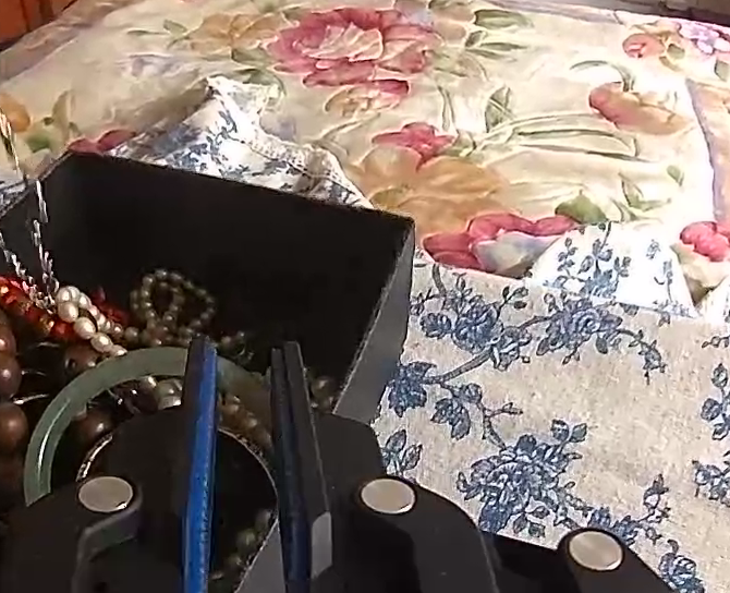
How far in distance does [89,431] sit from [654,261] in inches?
20.02

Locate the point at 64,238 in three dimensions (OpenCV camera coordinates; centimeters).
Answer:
(-10.6, -1.9, 22.1)

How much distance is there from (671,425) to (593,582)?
15.8 cm

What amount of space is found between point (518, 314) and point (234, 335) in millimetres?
102

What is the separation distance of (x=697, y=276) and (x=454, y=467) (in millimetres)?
555

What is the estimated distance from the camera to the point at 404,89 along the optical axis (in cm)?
93.5

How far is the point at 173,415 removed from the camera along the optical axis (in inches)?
3.85

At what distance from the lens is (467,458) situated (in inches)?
7.99

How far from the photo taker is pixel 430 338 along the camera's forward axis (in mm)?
237

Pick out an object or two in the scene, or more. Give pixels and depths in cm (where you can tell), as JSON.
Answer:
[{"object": "pale green bangle", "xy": [62, 418]}, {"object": "blue-flowered bed cover", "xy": [679, 445], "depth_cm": 20.2}, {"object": "open black square box", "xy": [378, 292]}]

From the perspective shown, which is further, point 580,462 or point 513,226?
point 513,226

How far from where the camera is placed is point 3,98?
2.658 feet

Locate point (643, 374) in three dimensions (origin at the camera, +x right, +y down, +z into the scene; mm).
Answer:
(99, 30, 223)

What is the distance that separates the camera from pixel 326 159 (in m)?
0.74

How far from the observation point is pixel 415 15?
1.11 m

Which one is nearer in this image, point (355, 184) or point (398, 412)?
point (398, 412)

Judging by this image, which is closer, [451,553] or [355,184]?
[451,553]

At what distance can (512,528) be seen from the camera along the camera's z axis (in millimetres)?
186
